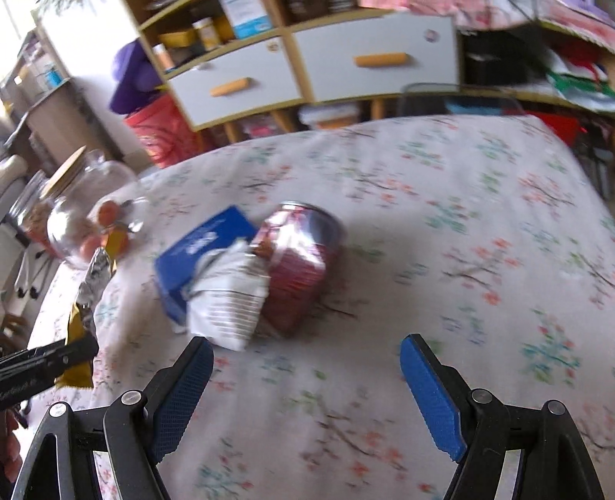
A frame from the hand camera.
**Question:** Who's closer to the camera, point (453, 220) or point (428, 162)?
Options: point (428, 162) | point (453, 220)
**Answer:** point (453, 220)

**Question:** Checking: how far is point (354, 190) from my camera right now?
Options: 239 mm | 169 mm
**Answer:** 239 mm

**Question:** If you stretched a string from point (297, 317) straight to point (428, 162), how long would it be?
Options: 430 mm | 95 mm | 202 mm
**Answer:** 202 mm

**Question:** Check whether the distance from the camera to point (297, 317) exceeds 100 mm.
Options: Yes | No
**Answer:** Yes

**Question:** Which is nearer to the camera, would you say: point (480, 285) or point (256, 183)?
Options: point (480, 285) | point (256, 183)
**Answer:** point (480, 285)

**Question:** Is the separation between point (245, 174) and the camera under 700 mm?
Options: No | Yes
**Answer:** Yes

